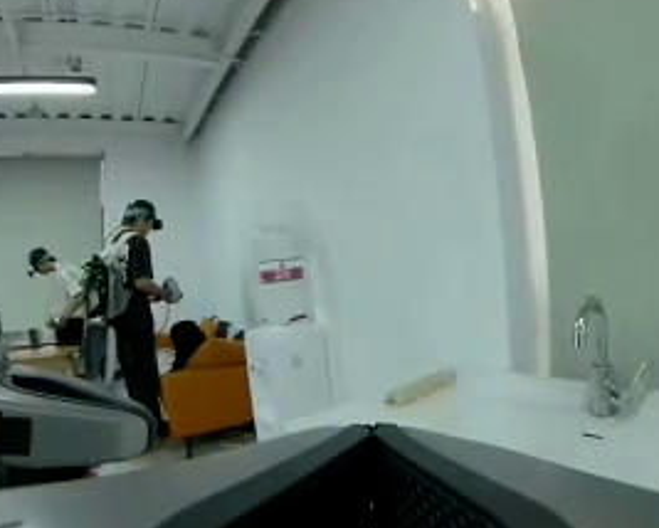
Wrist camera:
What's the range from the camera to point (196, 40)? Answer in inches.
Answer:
approximately 100.8 in
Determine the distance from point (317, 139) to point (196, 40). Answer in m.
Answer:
approximately 1.743 m
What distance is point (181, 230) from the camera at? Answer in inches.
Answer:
approximately 162.5 in
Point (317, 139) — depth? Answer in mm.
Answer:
approximately 1663 mm
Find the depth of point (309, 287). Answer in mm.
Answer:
approximately 1766 mm
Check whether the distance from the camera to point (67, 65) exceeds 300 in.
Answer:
no
